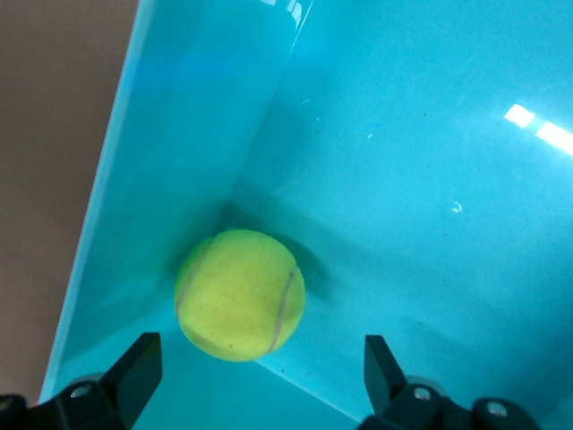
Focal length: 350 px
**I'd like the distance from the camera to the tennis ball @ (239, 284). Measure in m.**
0.160 meters.

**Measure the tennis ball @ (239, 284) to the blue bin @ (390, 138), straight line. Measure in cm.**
10.1 centimeters.

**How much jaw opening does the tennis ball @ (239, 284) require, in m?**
0.064 meters.

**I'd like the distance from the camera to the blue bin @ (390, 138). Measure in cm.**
16.9 centimeters.

